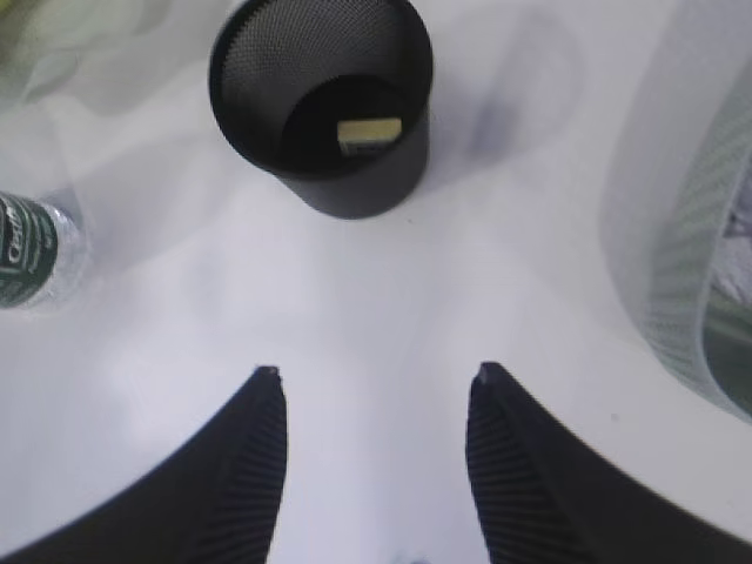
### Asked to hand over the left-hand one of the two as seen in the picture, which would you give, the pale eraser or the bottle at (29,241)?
The bottle.

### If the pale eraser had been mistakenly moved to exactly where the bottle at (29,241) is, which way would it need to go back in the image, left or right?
Right.

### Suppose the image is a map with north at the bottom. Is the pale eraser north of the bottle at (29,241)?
No.

